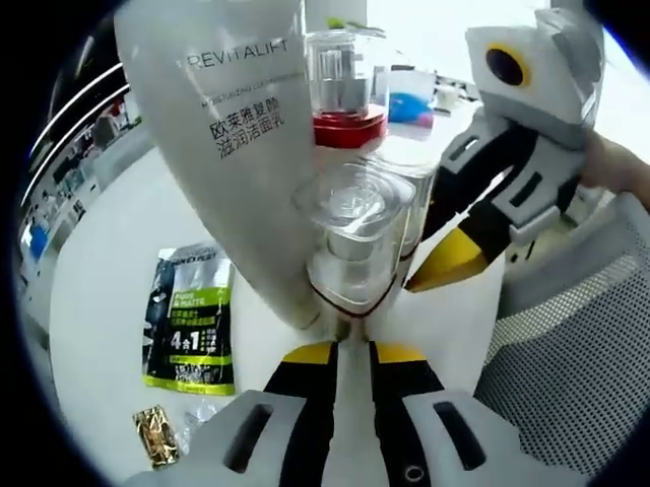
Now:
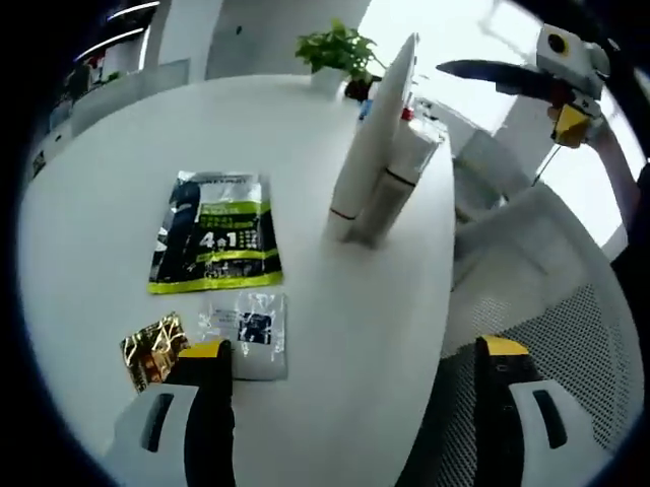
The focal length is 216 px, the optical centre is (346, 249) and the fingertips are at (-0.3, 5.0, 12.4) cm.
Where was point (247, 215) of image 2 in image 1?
[211, 308]
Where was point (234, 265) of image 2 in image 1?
[196, 370]
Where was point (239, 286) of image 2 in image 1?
[201, 393]
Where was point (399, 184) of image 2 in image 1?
[337, 310]
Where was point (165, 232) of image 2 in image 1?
[149, 325]
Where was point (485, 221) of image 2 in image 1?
[557, 253]
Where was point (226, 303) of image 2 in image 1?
[193, 408]
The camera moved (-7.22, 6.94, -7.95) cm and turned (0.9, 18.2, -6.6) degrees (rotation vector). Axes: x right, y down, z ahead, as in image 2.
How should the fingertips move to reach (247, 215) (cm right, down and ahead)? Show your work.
Same point in image 1: (211, 308)
Lens distortion: too large to triangulate
Depth by eye ~ 19.0 cm
Right of the camera ~ -9.5 cm
Down from the camera ~ -3.2 cm
Offset = (right, down, depth) - fingertips = (-9.5, -3.2, 19.0) - (-0.3, 5.0, 12.4) = (-9.2, -8.2, 6.6) cm
Between the fingers? no
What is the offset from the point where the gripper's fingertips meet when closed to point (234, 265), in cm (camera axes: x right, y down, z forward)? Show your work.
Same point in image 1: (196, 370)
Lens distortion: too large to triangulate
Depth by eye ~ 15.3 cm
Right of the camera ~ -8.8 cm
Down from the camera ~ 1.3 cm
Offset = (right, down, depth) - fingertips = (-8.8, 1.3, 15.3) - (-0.3, 5.0, 12.4) = (-8.5, -3.7, 2.9) cm
Between the fingers? no
